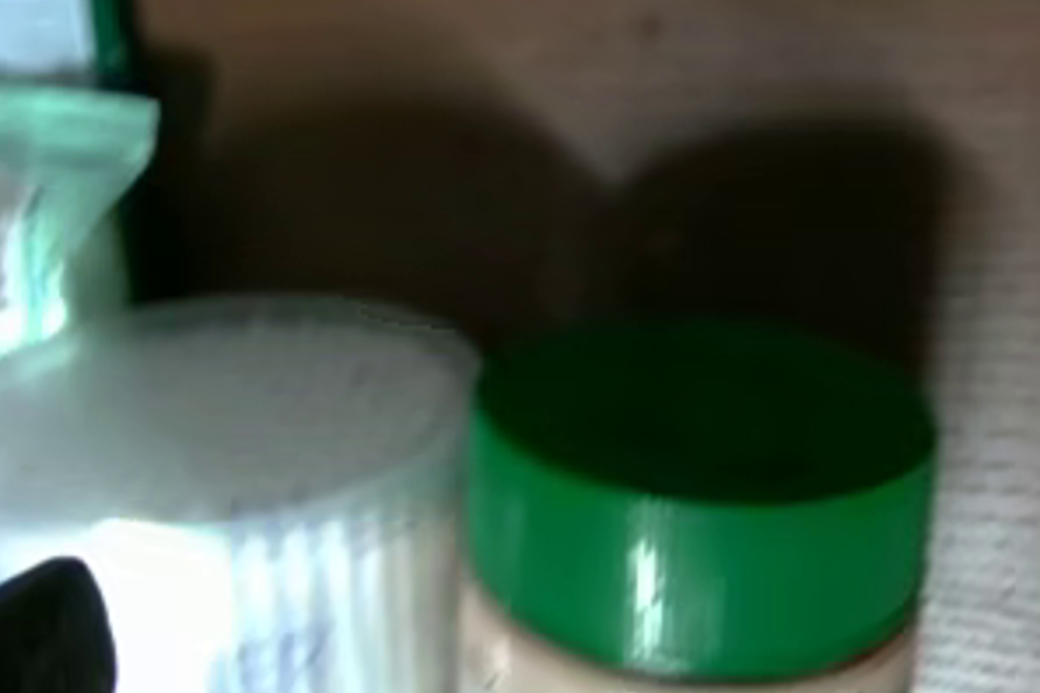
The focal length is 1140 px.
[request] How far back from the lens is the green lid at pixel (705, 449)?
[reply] 5.7 inches
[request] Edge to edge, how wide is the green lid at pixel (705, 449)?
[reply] 2.3 inches
